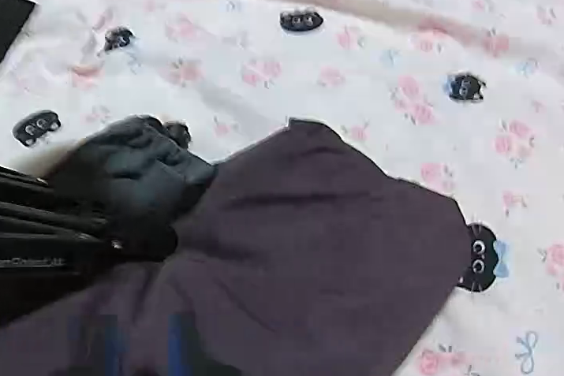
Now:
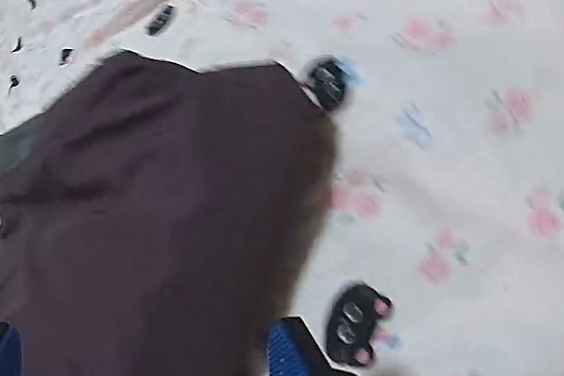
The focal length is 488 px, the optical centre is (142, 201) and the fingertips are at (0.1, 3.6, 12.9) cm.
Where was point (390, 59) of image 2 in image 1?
[531, 269]
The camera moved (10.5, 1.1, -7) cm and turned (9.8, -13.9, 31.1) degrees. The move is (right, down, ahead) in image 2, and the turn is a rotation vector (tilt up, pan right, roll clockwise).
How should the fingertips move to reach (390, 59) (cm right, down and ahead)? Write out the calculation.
Match in image 1: (531, 269)
Lens distortion: too large to triangulate
Depth ≈ 20.2 cm
Right of the camera ≈ 11.7 cm
Down from the camera ≈ -6.7 cm
From the fingertips = (right, down, depth) - fingertips = (11.7, -6.7, 20.2) - (0.1, 3.6, 12.9) = (11.6, -10.3, 7.3) cm
Between the fingers? no
